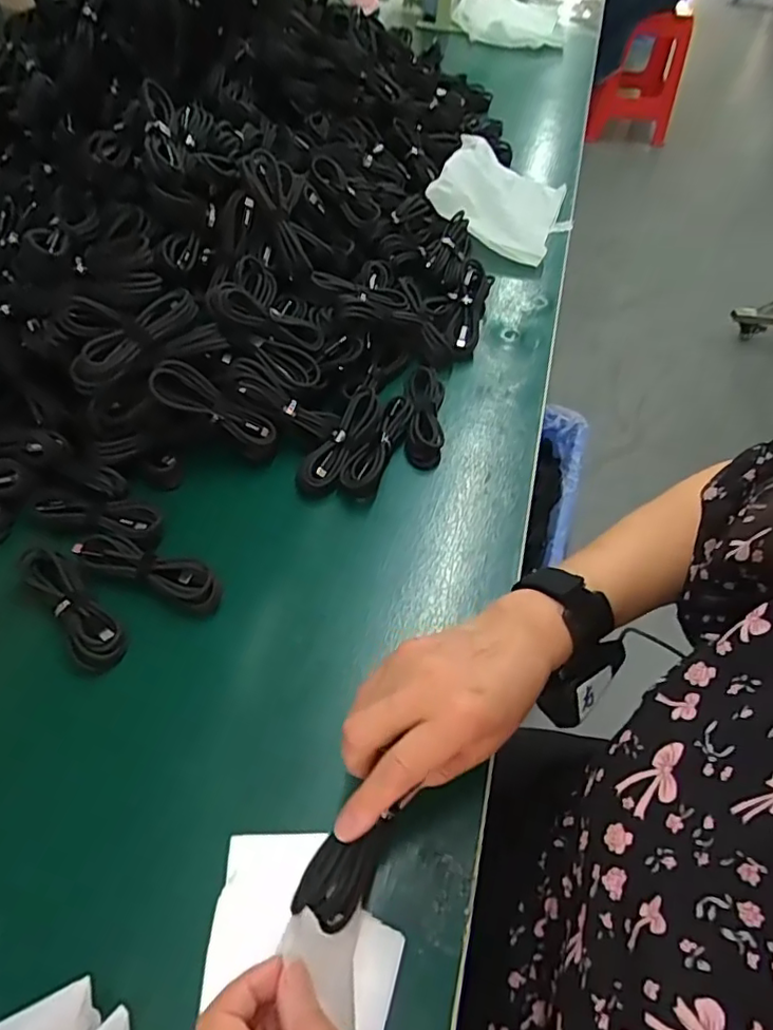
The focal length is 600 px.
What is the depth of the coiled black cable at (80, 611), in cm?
43.8
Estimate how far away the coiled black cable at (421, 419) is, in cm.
57.7
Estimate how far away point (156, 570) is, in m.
0.452
